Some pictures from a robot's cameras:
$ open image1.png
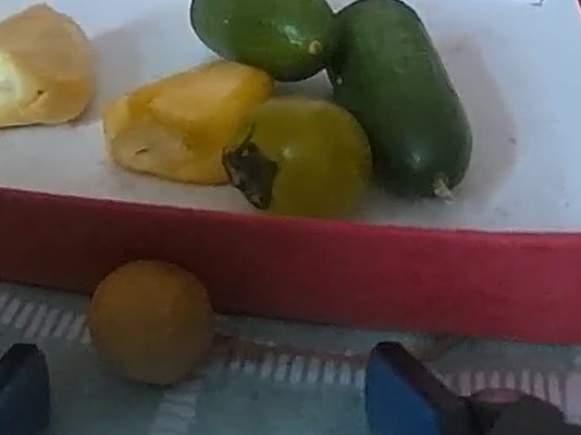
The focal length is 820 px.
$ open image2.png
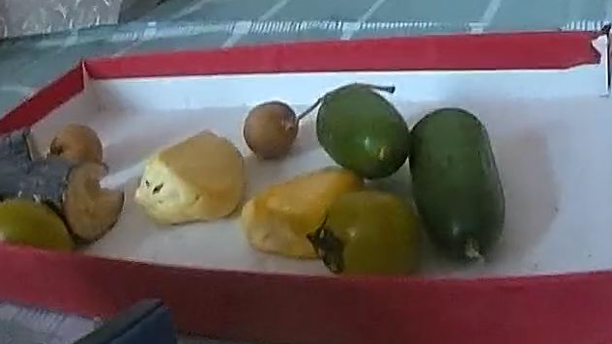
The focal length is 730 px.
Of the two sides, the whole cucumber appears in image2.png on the right.
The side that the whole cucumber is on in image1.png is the right.
